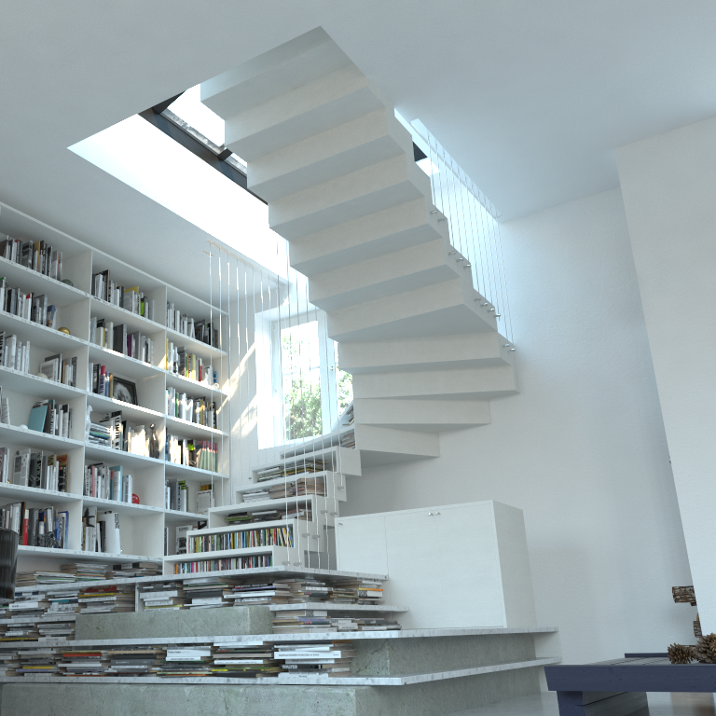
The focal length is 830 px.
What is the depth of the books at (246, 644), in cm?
343.9
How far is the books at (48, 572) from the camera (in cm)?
547.1
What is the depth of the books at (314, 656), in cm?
326.8
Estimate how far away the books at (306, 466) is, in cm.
588.7
